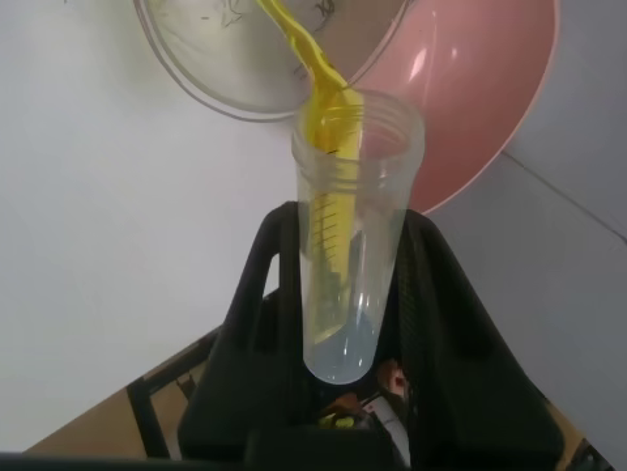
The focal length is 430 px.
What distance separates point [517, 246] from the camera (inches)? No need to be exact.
20 inches

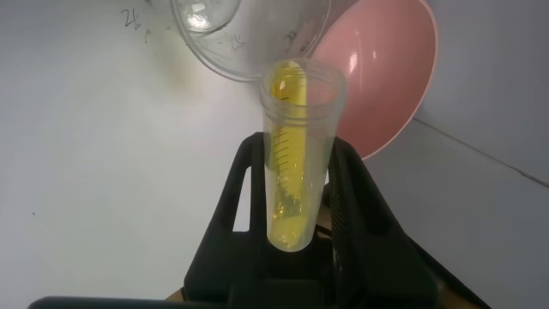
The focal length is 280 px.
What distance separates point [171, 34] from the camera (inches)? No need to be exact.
8 inches

